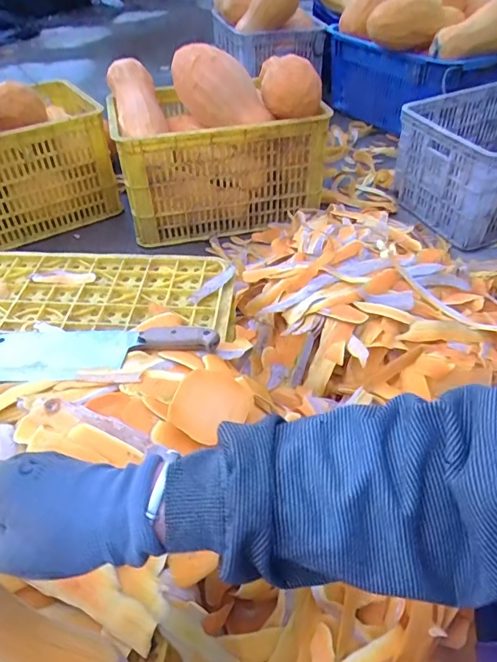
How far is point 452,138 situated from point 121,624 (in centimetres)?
143.0

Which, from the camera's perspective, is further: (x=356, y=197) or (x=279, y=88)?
(x=356, y=197)

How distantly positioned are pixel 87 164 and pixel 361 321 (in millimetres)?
997

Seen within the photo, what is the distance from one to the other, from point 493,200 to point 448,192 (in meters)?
0.122

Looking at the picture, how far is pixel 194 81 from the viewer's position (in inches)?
47.83

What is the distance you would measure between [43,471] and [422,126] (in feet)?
5.007

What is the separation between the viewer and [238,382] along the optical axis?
511 mm

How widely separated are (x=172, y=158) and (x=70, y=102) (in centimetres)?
61.2

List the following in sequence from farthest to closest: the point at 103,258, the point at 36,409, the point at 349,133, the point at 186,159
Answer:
the point at 349,133 → the point at 186,159 → the point at 103,258 → the point at 36,409

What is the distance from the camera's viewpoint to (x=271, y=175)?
4.178 feet

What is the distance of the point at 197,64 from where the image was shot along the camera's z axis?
120.5 centimetres

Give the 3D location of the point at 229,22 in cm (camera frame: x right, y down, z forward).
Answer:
(-9.5, -158.7, 241.3)

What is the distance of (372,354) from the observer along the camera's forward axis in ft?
2.369

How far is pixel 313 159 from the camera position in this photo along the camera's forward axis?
135.3cm

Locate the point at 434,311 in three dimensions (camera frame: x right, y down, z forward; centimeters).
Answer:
(32.0, -3.4, 81.1)

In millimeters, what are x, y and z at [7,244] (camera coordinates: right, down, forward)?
(-676, -242, 1316)

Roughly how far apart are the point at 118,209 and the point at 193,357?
3.403 feet

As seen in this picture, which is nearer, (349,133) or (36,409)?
(36,409)

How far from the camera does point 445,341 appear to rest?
76.1 centimetres

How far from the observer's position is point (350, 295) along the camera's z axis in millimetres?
777

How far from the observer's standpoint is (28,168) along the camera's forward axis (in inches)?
50.35

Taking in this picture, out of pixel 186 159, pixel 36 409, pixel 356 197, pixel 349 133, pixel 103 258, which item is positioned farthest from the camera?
pixel 349 133

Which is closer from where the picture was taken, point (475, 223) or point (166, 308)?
point (166, 308)
